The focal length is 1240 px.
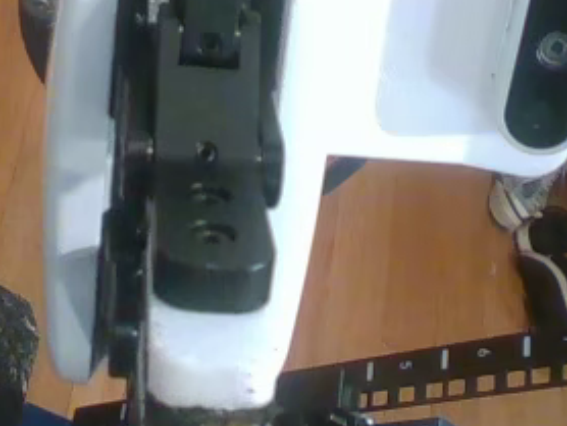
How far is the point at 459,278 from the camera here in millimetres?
3578

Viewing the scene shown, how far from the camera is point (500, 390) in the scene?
59.3 centimetres

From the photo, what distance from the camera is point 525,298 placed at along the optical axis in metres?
3.906

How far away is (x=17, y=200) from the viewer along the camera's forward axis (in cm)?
216.7

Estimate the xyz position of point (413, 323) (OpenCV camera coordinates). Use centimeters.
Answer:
(34.4, 29.3, 331.1)

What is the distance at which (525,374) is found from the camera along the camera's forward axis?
1.930ft

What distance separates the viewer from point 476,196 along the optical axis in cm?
375.0

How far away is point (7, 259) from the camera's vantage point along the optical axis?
83.58 inches

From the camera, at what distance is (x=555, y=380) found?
0.575 metres

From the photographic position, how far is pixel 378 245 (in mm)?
3239
